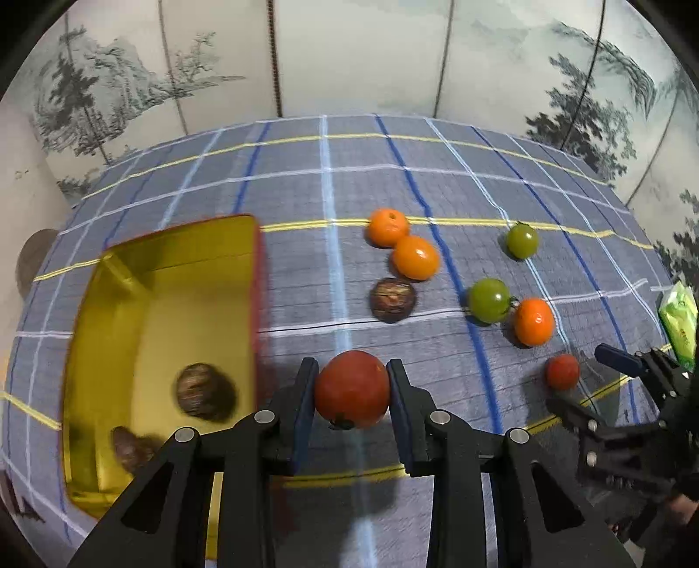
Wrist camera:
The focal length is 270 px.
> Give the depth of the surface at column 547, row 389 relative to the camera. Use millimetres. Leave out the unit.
169
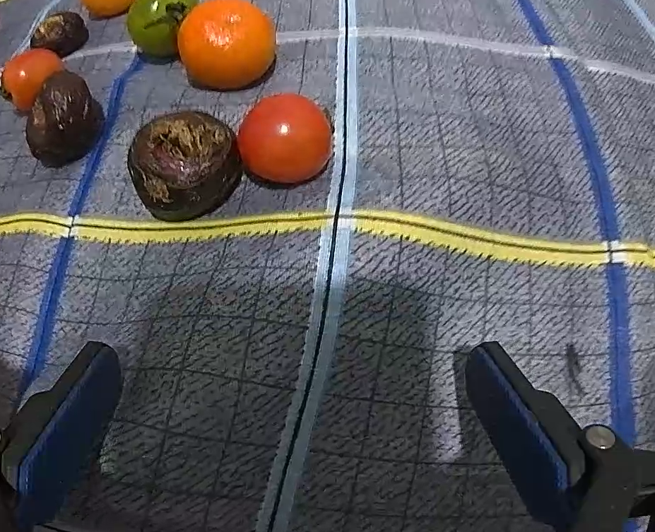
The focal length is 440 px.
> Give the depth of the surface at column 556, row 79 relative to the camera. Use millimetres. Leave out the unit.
173
